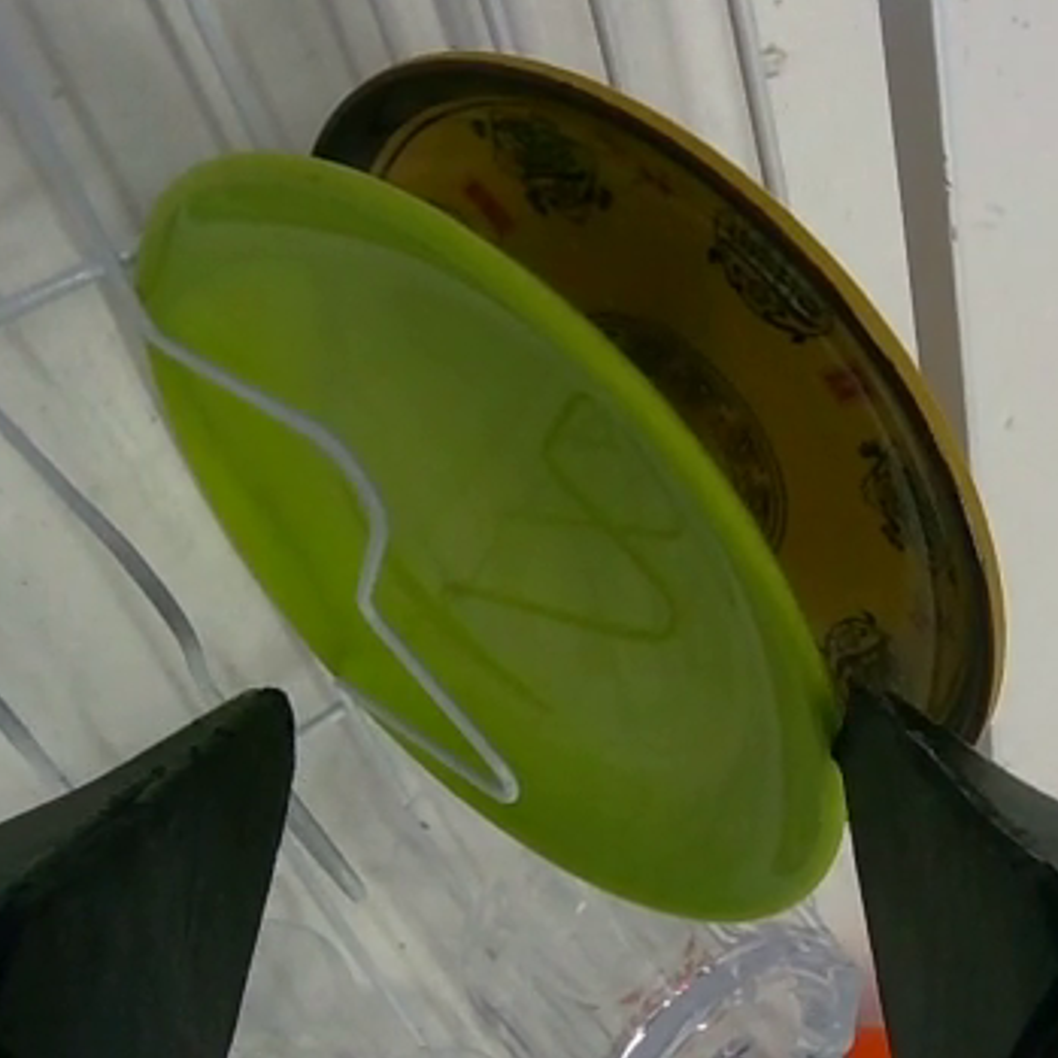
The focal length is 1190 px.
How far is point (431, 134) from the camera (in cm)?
18.2
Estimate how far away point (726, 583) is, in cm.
14.4
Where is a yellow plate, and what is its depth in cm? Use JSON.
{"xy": [813, 368], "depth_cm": 16.6}
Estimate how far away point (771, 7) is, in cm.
26.8
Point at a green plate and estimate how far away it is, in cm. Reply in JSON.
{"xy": [480, 550], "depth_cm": 18.0}
